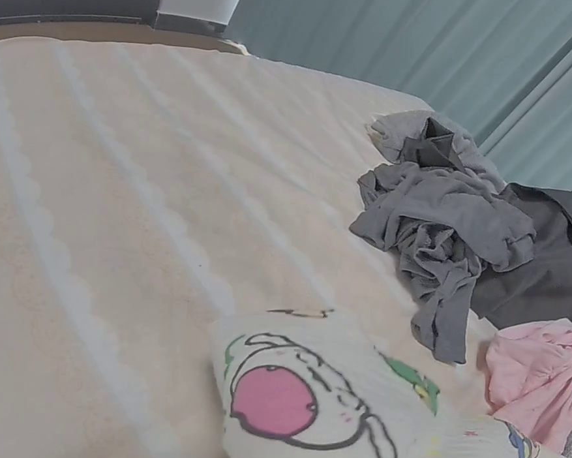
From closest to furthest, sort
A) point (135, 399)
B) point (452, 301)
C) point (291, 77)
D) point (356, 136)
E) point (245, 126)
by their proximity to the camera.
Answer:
point (135, 399)
point (452, 301)
point (245, 126)
point (356, 136)
point (291, 77)

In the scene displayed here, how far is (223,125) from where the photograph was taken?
0.361 metres

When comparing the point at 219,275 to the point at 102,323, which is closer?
the point at 102,323

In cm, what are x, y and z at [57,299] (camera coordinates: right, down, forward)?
(-11.8, 3.0, 15.6)

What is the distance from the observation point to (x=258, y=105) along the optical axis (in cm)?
44.3

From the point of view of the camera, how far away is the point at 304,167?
1.223ft

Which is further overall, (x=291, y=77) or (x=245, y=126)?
(x=291, y=77)

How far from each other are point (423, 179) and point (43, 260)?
1.079ft

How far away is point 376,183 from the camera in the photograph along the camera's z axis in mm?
392

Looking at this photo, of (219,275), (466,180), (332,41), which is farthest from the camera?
(332,41)

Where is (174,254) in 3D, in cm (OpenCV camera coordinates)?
(-7.0, 1.4, 21.0)

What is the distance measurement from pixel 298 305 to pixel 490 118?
1414 millimetres

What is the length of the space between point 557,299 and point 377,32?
5.091ft

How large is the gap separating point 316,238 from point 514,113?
134.1 centimetres

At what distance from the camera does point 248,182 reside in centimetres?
30.5

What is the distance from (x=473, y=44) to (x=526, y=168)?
564 millimetres

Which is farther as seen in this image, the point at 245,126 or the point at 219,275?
the point at 245,126

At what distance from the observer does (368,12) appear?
1479mm

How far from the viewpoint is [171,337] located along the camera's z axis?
17.0 cm

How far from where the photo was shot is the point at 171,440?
0.432 ft

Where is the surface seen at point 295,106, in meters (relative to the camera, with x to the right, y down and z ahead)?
(0.011, -0.183, 0.504)

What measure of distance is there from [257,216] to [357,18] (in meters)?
1.637

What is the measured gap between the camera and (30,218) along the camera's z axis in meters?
0.181
